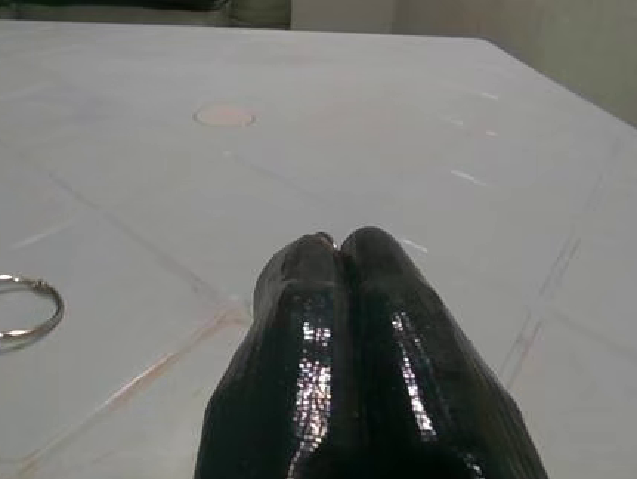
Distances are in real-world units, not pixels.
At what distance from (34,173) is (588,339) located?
333 mm

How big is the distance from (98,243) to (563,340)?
23.4cm

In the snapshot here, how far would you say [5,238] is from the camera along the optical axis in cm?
30.3

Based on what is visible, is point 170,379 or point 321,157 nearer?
point 170,379

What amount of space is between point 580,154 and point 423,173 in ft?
0.511

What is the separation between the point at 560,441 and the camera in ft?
0.759

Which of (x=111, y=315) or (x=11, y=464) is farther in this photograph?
(x=111, y=315)

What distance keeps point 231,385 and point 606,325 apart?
0.274m

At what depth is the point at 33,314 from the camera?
253mm

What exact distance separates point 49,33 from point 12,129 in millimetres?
455

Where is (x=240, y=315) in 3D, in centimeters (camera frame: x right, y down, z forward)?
(-3.6, 3.4, 26.8)

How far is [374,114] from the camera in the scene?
1.750ft

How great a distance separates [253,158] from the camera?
1.395ft

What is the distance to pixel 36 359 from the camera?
9.10 inches

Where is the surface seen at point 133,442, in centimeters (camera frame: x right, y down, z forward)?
(-6.5, 7.1, 20.5)

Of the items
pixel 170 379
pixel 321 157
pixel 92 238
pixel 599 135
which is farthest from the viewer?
pixel 599 135

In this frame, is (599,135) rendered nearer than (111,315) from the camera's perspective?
No

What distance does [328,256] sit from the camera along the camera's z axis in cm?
9.0

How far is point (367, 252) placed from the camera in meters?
0.089

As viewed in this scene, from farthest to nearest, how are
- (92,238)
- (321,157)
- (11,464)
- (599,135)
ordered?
(599,135), (321,157), (92,238), (11,464)

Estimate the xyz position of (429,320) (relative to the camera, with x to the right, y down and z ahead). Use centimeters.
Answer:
(1.3, 1.0, 7.2)

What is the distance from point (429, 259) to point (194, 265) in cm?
12.7

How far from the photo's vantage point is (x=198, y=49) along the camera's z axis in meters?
0.790
